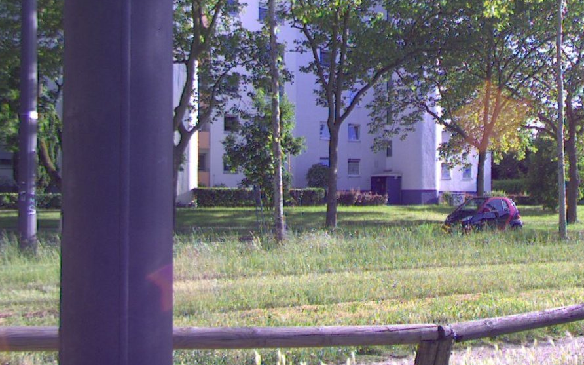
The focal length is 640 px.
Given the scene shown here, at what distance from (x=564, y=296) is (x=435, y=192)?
1776 inches

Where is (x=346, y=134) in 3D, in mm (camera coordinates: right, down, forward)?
(4514, -3784, 52751)

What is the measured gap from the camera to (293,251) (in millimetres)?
12264

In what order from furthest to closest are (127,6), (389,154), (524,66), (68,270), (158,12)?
(389,154)
(524,66)
(68,270)
(158,12)
(127,6)

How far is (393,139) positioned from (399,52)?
23.1 metres

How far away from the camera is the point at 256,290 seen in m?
8.52

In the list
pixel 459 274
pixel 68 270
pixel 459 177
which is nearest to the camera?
pixel 459 274

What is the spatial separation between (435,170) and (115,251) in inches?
1904

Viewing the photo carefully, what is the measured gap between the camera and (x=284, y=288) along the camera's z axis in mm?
8750

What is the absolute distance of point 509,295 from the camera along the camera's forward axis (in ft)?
26.5

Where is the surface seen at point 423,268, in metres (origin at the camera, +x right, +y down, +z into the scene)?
(2.26, 1.41, 10.85)

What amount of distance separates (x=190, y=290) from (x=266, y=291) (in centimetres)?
94

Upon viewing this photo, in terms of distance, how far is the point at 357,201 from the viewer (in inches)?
1661

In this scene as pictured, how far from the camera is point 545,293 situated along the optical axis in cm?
825

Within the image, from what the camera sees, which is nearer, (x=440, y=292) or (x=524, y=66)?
(x=440, y=292)

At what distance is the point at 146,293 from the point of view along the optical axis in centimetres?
811

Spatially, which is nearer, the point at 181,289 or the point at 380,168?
the point at 181,289

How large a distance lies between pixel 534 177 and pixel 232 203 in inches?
919

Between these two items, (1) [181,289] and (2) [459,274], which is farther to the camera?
(2) [459,274]

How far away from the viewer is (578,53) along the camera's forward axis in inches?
1206

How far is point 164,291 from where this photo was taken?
26.7ft

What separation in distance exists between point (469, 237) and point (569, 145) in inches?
918

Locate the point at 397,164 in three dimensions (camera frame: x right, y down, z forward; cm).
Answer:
(869, -137, 5225)
